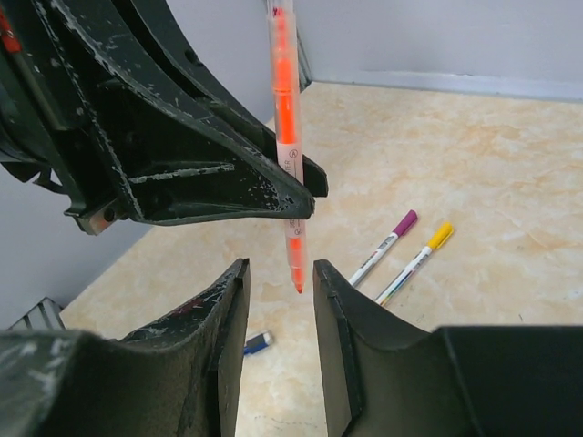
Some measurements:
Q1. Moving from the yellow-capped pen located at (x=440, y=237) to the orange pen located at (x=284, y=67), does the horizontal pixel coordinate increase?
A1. No

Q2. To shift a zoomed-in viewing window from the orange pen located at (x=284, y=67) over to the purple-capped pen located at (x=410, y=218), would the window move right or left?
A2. Right

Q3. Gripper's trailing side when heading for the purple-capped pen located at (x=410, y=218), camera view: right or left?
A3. Left

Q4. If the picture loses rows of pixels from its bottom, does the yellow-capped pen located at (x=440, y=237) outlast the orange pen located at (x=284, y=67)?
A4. No

